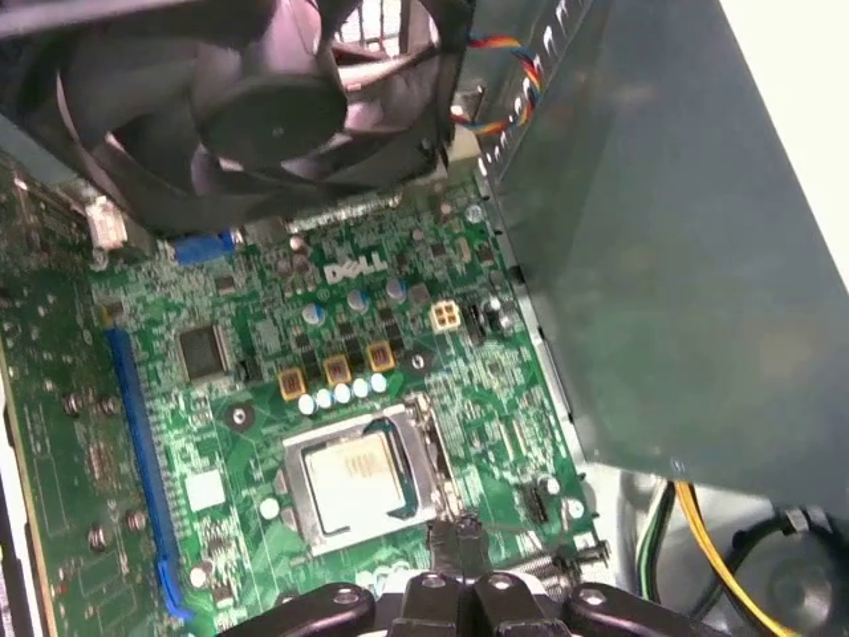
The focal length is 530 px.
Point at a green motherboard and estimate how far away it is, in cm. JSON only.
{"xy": [337, 381], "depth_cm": 21.0}
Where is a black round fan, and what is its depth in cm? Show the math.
Pixel: (216, 113)
Opposite edges: (53, 146), (458, 68)
Size in pixels = sqrt((458 - 53)**2 + (146 - 68)**2) = 412 px
True size ~ 9.2 cm
Distance from the camera = focal length * true size / size in pixels = 530 * 9.2 / 412 = 11.8 cm
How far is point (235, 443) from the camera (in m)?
0.209
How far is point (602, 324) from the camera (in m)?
0.178
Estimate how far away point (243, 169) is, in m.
0.162
